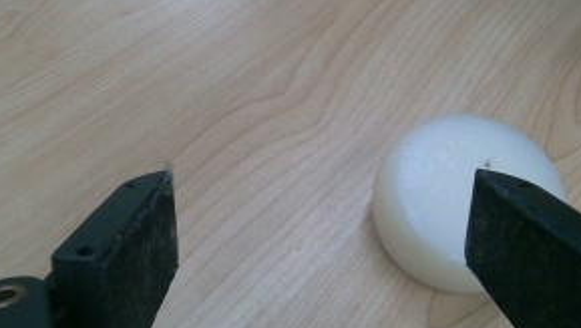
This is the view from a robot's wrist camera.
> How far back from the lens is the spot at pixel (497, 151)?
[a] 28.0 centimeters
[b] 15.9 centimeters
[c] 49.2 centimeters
b
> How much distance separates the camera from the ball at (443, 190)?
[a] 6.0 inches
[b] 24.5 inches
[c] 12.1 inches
a
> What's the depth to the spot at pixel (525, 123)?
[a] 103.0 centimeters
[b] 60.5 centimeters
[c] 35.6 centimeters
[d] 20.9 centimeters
d
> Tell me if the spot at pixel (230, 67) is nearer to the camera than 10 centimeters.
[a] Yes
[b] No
b
